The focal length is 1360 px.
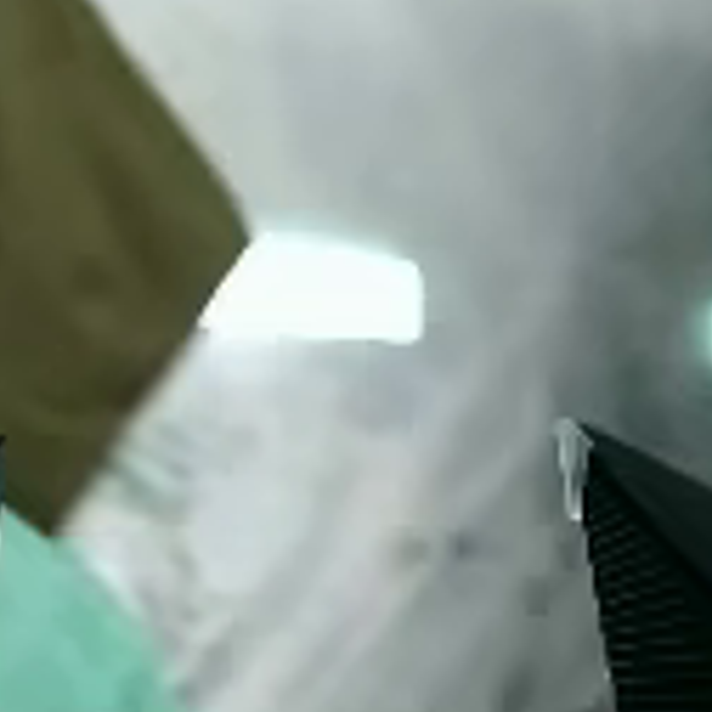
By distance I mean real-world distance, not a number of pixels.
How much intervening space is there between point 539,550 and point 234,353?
140mm

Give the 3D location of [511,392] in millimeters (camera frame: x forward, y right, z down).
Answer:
(488, 55, 13)

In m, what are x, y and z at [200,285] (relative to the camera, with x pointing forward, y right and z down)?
(0.421, -0.048, -0.022)

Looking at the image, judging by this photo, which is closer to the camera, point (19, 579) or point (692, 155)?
point (19, 579)

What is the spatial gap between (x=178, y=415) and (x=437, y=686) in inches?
5.18

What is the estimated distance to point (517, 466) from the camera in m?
0.487

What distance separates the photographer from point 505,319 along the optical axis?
489 mm

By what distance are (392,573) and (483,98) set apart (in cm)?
17.2

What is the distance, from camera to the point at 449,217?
47.8cm

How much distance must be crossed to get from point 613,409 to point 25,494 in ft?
0.756

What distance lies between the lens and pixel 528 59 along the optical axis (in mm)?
504

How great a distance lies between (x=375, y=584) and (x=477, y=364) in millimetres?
86

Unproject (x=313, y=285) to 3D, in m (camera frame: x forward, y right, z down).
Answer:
(0.445, -0.014, -0.023)

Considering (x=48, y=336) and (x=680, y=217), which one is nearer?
(x=48, y=336)

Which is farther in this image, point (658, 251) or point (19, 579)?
point (658, 251)

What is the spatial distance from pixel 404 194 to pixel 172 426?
0.390ft

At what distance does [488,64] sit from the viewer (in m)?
0.493

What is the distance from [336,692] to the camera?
0.440 metres

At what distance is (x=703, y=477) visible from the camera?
0.541 m

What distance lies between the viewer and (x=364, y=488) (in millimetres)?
451

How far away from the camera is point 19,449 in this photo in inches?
15.22
